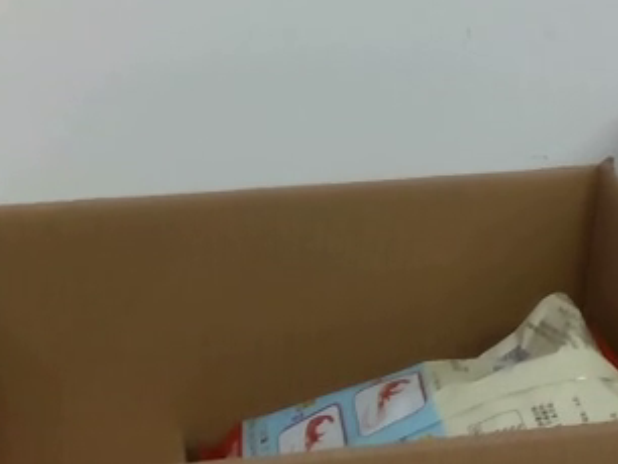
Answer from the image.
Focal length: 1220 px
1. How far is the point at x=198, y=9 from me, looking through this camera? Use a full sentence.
In camera coordinates, the point at x=198, y=9 has a depth of 52.1cm.
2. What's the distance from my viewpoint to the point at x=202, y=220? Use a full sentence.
Seen from the camera, the point at x=202, y=220 lies at a depth of 54.3cm.
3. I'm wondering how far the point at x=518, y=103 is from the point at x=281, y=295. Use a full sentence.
distance from the point at x=281, y=295 to the point at x=518, y=103 is roughly 14.2cm
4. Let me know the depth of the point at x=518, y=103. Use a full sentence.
Seen from the camera, the point at x=518, y=103 lies at a depth of 56.8cm.
